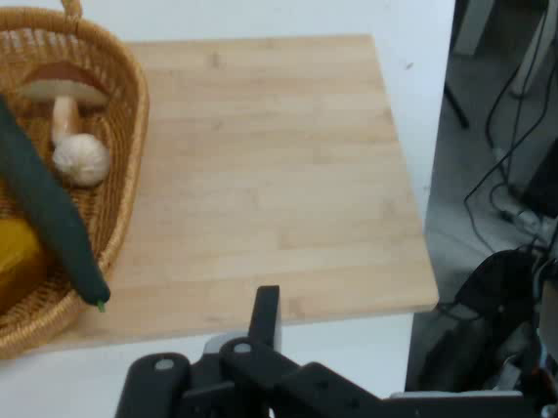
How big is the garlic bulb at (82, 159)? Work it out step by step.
Physical size ≈ 4.5 cm
Endpoints: (65, 177), (100, 142)
Size in the image = √((100 − 65)² + (177 − 142)²) = 49 px
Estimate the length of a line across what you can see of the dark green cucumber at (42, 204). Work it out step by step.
Physical size ≈ 3.7 cm
Endpoints: (26, 215), (64, 191)
Size in the image = √((64 − 26)² + (215 − 191)²) = 45 px
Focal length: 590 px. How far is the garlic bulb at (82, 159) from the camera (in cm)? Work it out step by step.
Distance from the camera = focal length × physical size / size in the image = 590 × 4.5 / 49 = 54.2 cm
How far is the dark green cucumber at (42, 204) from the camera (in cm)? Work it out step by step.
Distance from the camera = focal length × physical size / size in the image = 590 × 3.7 / 45 = 48.5 cm
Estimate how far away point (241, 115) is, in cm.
64.3
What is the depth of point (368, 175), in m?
0.616
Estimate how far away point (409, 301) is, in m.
0.547
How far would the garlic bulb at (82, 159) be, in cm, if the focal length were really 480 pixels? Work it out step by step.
Distance from the camera = focal length × physical size / size in the image = 480 × 4.5 / 49 = 44.1 cm
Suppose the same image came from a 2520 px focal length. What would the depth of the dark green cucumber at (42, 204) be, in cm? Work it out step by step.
Distance from the camera = focal length × physical size / size in the image = 2520 × 3.7 / 45 = 207.2 cm
